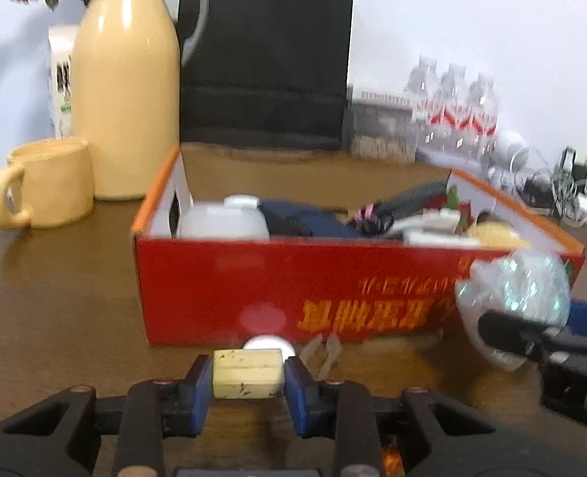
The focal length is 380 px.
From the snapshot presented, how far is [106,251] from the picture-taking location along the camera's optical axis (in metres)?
0.301

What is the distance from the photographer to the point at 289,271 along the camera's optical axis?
19.3 cm

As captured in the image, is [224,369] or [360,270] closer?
[224,369]

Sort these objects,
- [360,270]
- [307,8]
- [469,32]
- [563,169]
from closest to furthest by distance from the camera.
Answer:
1. [360,270]
2. [307,8]
3. [469,32]
4. [563,169]

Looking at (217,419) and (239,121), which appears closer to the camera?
(217,419)

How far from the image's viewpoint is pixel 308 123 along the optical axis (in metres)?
0.547

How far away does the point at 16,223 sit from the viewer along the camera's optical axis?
304 mm

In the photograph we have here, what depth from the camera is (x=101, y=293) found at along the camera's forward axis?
24.6 centimetres

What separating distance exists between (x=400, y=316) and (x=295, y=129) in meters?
0.392

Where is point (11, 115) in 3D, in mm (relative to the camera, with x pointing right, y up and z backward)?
(-559, 268, -587)

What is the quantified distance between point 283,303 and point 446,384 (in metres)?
0.111

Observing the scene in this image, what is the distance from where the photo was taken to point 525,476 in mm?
50

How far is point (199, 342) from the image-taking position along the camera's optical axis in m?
0.207

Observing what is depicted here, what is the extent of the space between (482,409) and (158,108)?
429 mm

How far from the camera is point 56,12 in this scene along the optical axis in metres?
0.518

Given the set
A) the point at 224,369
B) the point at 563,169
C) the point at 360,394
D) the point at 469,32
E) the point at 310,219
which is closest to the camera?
the point at 360,394

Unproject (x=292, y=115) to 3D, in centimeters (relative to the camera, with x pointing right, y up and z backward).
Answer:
(0.1, 18.2, -54.1)

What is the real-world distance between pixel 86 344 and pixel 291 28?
19.28 inches

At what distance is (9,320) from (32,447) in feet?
0.678

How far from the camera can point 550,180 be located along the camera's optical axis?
0.664 m

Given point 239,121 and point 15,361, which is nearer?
point 15,361

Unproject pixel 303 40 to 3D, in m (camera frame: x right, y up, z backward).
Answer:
(0.020, 0.286, -0.499)

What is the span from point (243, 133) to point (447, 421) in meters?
0.518
